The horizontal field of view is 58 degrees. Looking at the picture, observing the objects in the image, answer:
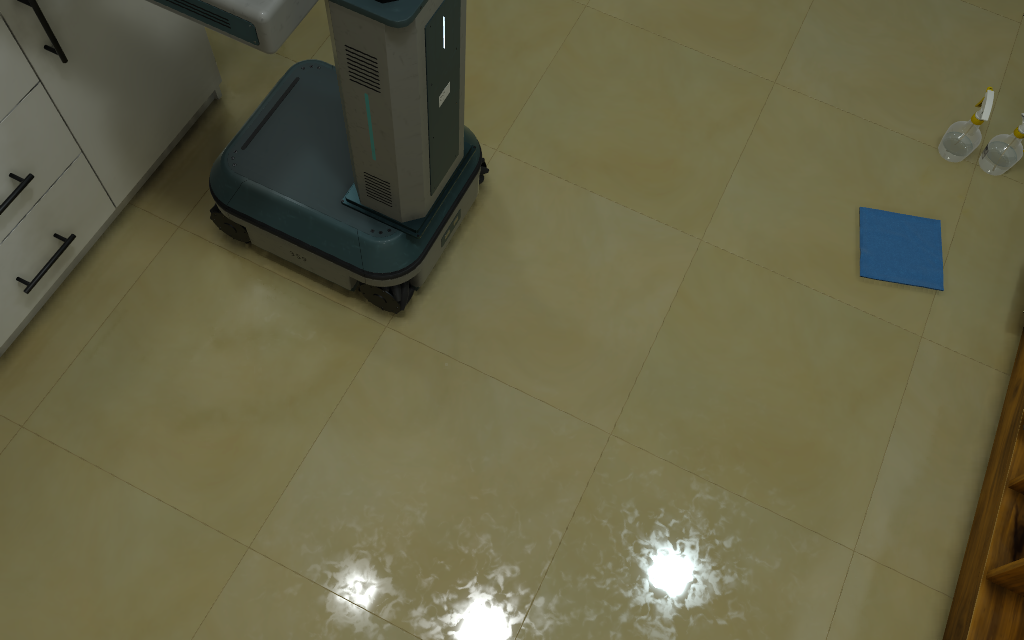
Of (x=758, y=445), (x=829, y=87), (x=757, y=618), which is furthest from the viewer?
(x=829, y=87)

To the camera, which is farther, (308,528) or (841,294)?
(841,294)

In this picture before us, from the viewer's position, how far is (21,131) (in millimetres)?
1863

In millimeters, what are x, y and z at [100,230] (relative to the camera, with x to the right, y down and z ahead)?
(-1030, -224, 2305)

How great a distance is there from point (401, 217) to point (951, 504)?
1432mm

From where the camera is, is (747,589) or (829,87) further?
(829,87)

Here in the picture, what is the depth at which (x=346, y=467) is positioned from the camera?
6.870 feet

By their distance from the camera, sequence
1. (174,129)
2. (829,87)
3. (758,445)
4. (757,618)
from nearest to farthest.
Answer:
(757,618), (758,445), (174,129), (829,87)

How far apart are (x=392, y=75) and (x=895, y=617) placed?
1.563 metres

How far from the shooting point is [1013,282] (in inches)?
95.32

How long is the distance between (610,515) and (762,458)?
15.47 inches

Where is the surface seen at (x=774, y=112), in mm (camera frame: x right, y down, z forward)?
(748, -591, 2624)

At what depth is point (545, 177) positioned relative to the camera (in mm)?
2478

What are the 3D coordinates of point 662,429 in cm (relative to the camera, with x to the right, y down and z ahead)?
(35.7, 25.9, 218.1)

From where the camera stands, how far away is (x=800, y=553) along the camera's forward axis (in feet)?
6.792

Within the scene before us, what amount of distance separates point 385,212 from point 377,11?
0.619m

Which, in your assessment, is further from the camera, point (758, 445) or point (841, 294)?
point (841, 294)

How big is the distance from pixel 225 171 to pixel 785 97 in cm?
157.0

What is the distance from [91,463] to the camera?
6.768 ft

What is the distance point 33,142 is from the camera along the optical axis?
75.10 inches

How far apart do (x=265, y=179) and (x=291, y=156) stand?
8.5 cm

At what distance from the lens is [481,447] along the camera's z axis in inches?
84.02

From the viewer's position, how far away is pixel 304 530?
202.6 centimetres
